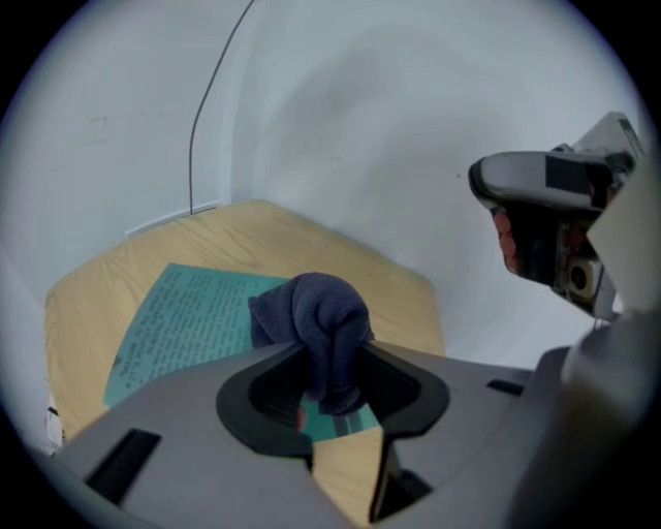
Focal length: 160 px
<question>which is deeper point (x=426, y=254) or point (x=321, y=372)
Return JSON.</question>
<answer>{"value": "point (x=426, y=254)"}</answer>
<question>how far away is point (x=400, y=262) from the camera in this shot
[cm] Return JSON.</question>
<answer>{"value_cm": 42.7}</answer>
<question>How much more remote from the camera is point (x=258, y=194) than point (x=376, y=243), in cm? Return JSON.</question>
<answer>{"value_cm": 9.1}</answer>
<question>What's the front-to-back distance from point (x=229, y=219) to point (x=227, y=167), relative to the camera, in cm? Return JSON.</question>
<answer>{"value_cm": 6.9}</answer>
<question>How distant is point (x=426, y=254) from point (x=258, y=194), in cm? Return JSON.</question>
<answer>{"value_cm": 59.4}</answer>
